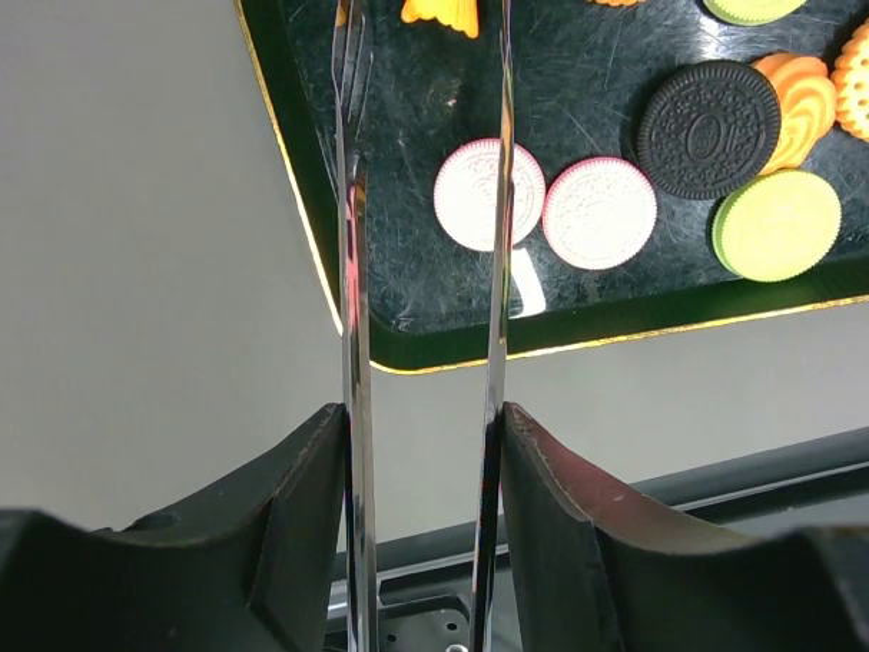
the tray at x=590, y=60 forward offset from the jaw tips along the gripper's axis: 13.5 centimeters
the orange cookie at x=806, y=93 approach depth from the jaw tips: 11.2 centimeters
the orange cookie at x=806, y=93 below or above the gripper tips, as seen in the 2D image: above
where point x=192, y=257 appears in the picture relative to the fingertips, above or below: above
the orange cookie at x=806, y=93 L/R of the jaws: right
